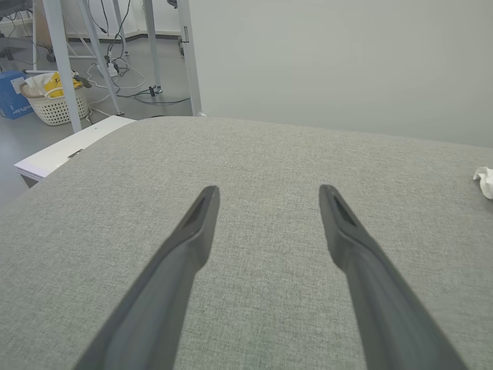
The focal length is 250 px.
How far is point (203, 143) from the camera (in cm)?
33.9
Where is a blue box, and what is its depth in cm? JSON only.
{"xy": [2, 84], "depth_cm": 111.5}
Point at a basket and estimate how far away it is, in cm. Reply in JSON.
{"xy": [50, 107], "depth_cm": 110.7}
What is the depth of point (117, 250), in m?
0.204
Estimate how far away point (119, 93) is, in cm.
150.6
